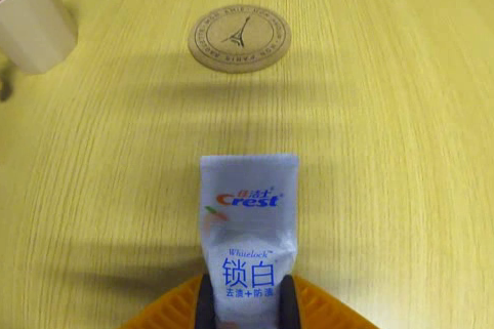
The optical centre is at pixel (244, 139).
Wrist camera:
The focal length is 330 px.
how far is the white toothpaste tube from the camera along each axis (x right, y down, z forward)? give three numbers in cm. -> [0.2, 1.9, 12.8]
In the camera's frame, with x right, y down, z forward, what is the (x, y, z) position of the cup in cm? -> [-18.6, -12.3, 20.4]
